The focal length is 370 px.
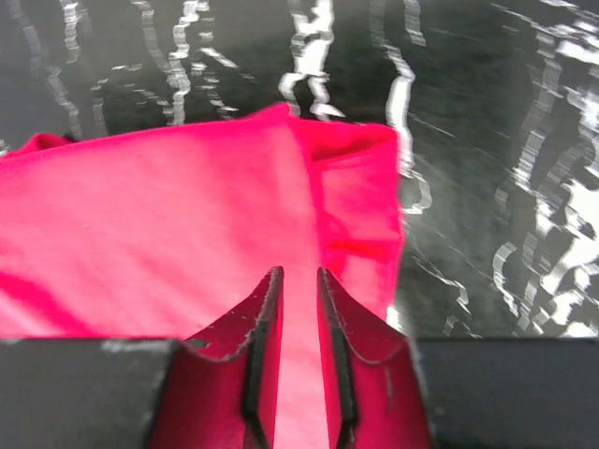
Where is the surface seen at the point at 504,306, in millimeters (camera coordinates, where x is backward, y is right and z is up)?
(-201, 112, -43)

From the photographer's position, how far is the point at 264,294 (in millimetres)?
113

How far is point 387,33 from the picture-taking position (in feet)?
0.575

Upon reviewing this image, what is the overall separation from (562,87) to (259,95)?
0.480ft

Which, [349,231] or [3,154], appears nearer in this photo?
[349,231]

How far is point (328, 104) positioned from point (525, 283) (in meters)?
0.143

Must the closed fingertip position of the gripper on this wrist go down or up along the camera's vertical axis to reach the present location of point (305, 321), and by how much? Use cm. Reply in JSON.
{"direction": "down", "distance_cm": 2.8}

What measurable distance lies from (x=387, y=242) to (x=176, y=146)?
4.47 inches

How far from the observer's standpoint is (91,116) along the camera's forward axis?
206 mm

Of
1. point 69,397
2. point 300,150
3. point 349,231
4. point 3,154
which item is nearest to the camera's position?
point 69,397

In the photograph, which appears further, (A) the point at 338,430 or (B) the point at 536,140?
(B) the point at 536,140

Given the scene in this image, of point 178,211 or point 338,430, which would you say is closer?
point 338,430

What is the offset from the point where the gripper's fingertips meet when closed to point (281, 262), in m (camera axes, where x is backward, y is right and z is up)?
(-0.032, -0.009, 0.003)

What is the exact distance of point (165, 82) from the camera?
0.196 metres

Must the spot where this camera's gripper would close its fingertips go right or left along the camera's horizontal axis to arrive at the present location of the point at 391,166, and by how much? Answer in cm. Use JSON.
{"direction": "right", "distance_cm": 4.4}

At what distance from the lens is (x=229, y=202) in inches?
6.90

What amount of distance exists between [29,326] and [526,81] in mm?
293

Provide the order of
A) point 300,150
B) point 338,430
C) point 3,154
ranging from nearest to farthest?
point 338,430 < point 300,150 < point 3,154

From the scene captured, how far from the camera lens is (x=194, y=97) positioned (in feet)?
0.642

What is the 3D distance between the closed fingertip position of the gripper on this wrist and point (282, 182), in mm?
45

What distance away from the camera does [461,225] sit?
0.634ft

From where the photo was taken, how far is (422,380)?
32 millimetres

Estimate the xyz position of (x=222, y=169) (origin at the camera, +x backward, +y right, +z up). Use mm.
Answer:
(-170, -38, 27)

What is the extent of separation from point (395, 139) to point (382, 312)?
0.092 m

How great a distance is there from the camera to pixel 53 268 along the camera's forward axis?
0.200m

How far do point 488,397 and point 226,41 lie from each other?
19.8 cm

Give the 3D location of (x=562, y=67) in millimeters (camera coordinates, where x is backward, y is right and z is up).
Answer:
(-169, 121, 75)
